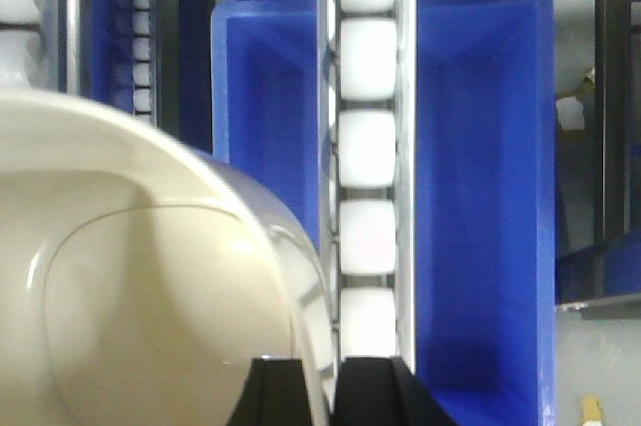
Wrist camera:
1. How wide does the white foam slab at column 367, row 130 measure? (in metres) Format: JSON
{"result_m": 0.023}
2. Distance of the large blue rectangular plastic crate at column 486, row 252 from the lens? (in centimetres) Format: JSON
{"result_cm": 70.8}
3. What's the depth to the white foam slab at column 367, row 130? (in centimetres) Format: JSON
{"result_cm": 22.0}
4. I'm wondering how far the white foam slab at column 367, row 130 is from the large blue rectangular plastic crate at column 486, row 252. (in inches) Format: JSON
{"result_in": 20.7}
